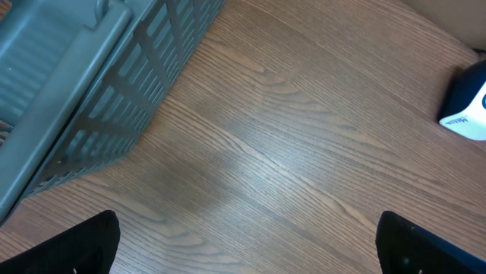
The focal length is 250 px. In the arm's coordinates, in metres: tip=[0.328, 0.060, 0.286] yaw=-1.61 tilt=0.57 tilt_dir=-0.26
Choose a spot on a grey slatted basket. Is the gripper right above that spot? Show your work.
Grey slatted basket: at (77, 119)
Going straight down, the gripper lands at: (215, 178)
Offset right in the picture ≈ -0.093 m
Offset up in the picture ≈ 0.049 m
Picture right, in the arm's axes = (cos(yaw), sin(yaw)) = (cos(-1.61), sin(-1.61)) = (-0.039, -0.999)
Picture up, in the arm's axes = (-sin(yaw), cos(yaw)) = (0.999, -0.039)
Move = offset right × picture right + offset up × picture up = -0.093 × (-0.039, -0.999) + 0.049 × (0.999, -0.039) = (0.053, 0.091) m
Goal = tip + move = (0.328, 0.060) + (0.053, 0.091) = (0.381, 0.151) m
Distance to move = √(0.053² + 0.091²) = 0.105 m
Lined up (within 0.02 m)? 0.105 ≥ 0.02, so no
